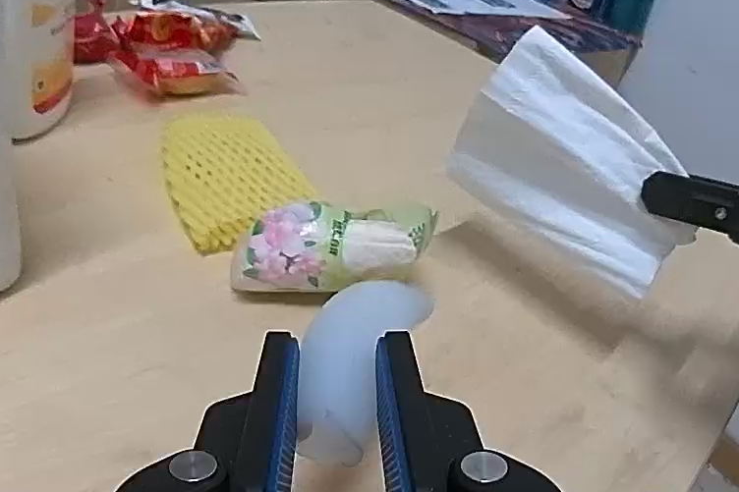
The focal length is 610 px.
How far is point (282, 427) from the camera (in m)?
0.091
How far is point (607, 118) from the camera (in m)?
0.245
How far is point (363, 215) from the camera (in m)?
0.267
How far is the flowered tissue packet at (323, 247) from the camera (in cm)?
26.1
